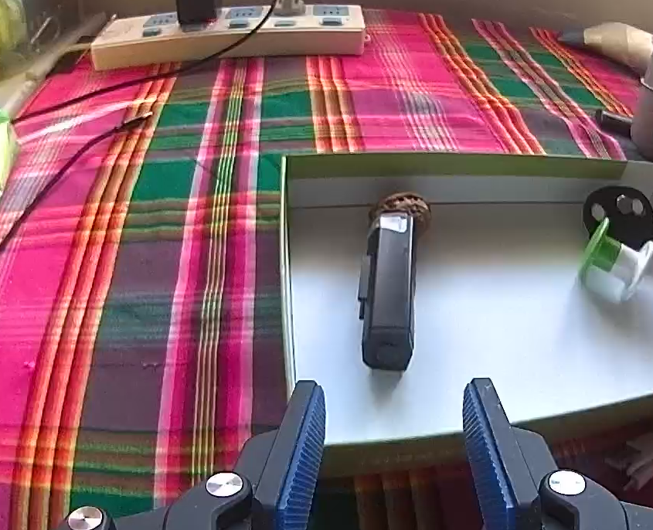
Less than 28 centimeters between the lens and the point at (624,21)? no
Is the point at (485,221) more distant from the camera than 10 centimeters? yes
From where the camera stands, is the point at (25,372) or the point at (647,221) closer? the point at (25,372)
